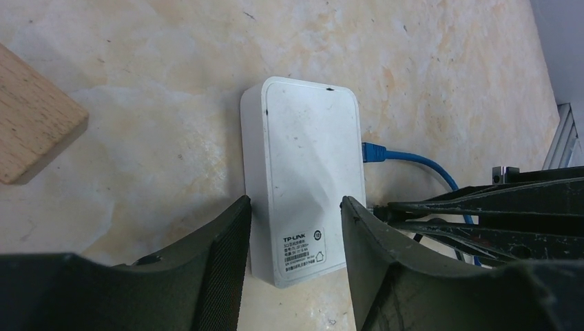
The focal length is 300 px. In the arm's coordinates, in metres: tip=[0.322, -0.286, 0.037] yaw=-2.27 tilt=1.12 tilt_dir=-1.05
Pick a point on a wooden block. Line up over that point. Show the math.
Wooden block: pixel (43, 118)
Where the gripper would land: (296, 204)
Error right in the picture ≈ -0.099 m
Error up in the picture ≈ 0.023 m
Picture right, in the arm's axes = (cos(yaw), sin(yaw)) = (cos(-2.27), sin(-2.27)) = (-0.644, -0.765)
Picture up, in the arm's axes = (-sin(yaw), cos(yaw)) = (0.765, -0.644)
Move = error right · picture right + error up · picture up = -0.099 · (-0.644, -0.765) + 0.023 · (0.765, -0.644) = (0.081, 0.061) m
Target = tip + move = (0.322, -0.286) + (0.081, 0.061) = (0.403, -0.225) m
Length of the move = √(0.081² + 0.061²) = 0.101 m
Lined up before the move (within 0.02 m)? 0.101 ≥ 0.02, so no
